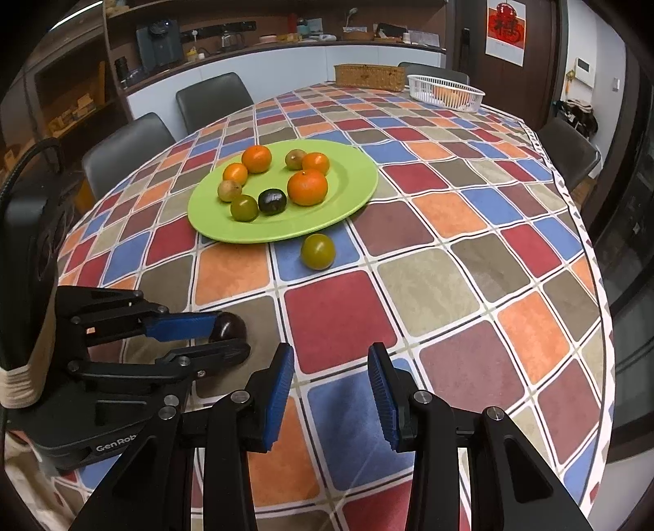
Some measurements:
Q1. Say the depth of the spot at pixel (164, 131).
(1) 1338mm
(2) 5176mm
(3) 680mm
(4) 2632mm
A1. (3) 680mm

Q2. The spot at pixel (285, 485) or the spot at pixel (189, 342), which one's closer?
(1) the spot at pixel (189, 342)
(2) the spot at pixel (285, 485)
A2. (2) the spot at pixel (285, 485)

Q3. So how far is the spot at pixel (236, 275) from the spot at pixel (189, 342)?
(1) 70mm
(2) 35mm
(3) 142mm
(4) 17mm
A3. (1) 70mm

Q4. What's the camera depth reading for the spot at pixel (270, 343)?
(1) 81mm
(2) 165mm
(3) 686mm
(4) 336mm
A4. (2) 165mm

